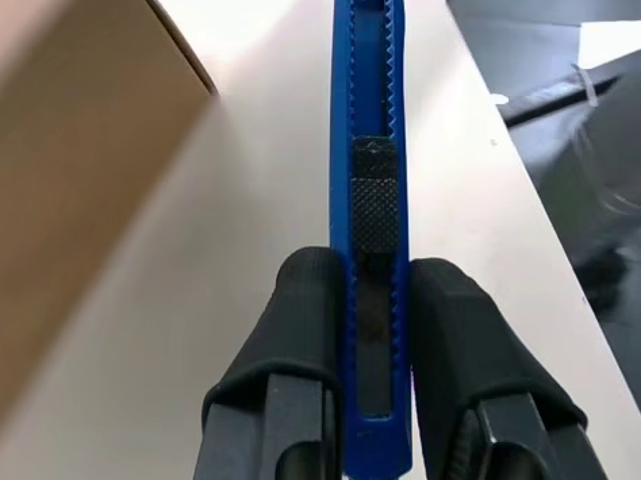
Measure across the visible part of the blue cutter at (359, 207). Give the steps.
Physical size ~ 1.5 cm
Edge pixels: (330, 208), (407, 207)
Size in the image = sqrt((407 - 330)**2 + (208 - 207)**2) = 77 px
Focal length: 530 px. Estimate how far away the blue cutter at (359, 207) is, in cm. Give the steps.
Depth = focal length * physical size / size in the image = 530 * 1.5 / 77 = 10.3 cm
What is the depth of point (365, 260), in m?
0.094
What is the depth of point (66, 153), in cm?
15.5
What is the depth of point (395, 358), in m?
0.088
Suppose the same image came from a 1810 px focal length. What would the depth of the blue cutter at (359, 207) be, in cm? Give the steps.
Depth = focal length * physical size / size in the image = 1810 * 1.5 / 77 = 35.3 cm
